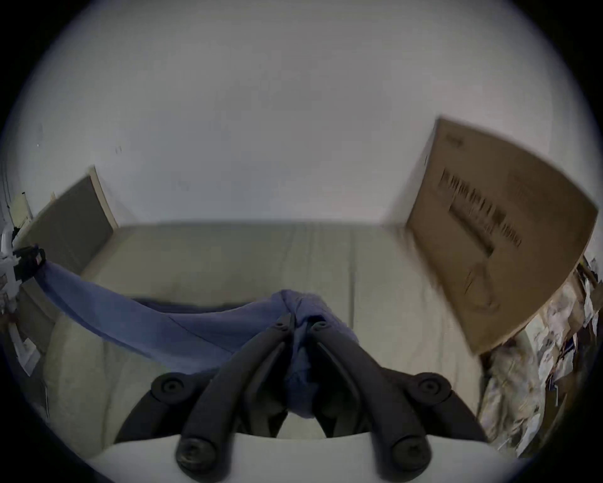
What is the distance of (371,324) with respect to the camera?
1.190ft

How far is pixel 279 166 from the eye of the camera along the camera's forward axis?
55.3 centimetres

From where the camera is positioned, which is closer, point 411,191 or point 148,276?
point 148,276

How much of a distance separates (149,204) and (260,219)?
20.93 inches

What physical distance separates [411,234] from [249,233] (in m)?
0.638

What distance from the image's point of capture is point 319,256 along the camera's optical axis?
0.533 m

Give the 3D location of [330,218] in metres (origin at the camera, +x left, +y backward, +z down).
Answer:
(-0.117, -0.695, -0.092)

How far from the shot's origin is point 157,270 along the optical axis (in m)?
0.444

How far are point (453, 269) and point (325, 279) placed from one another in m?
0.410

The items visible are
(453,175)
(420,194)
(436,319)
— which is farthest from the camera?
(420,194)

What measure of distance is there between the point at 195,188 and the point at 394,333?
0.778m

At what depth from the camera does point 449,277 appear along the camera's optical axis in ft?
1.405

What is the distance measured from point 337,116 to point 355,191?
27.3 centimetres

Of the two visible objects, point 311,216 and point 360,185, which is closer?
point 360,185

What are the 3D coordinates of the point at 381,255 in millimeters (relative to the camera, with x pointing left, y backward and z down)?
(-260, -543, 44)

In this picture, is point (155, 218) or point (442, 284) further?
point (155, 218)

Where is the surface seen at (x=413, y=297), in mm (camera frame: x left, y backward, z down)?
(-309, -416, 153)

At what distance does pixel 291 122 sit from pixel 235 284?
49.2 cm

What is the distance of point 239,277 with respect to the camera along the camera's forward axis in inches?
17.92

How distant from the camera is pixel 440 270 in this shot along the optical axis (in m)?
0.476

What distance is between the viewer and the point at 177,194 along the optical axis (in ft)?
1.930

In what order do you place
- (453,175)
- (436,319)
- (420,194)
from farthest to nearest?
1. (420,194)
2. (453,175)
3. (436,319)

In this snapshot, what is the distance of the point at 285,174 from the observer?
0.573 metres
